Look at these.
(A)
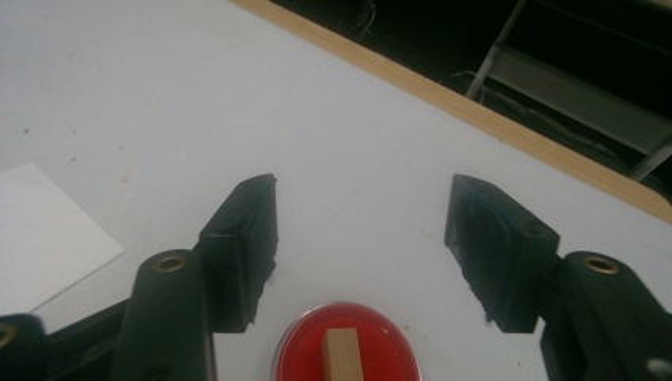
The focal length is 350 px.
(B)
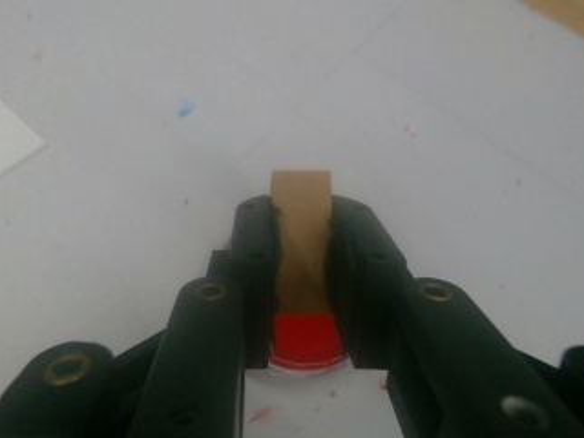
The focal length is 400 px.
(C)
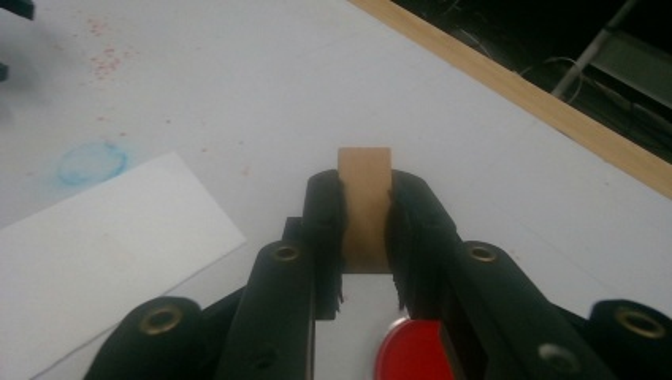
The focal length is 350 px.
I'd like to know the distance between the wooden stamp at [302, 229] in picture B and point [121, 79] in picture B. Somewhere around 18.7 centimeters.
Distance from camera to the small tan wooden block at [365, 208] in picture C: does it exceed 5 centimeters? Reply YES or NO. YES
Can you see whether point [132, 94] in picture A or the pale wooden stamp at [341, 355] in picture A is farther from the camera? That's point [132, 94] in picture A.
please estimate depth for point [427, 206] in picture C The depth is 8.5 centimeters.
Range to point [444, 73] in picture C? About 41.6 centimeters from the camera.
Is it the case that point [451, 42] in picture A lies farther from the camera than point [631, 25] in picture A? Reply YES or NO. YES
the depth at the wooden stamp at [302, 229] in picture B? The camera is 9.9 centimeters from the wooden stamp at [302, 229] in picture B.
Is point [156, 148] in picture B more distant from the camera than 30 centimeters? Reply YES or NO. NO
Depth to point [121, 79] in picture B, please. Its depth is about 22.9 centimeters.
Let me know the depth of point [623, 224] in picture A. 33.0 centimeters.
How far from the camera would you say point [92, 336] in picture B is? Approximately 17.0 centimeters.
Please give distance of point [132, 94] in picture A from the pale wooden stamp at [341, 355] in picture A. Just about 29.6 centimeters.
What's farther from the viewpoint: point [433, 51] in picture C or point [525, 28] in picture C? Point [525, 28] in picture C is further away.
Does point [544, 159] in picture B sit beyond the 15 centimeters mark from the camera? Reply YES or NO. YES
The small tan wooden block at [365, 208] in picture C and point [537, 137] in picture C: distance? Best guess: 35.0 centimeters.
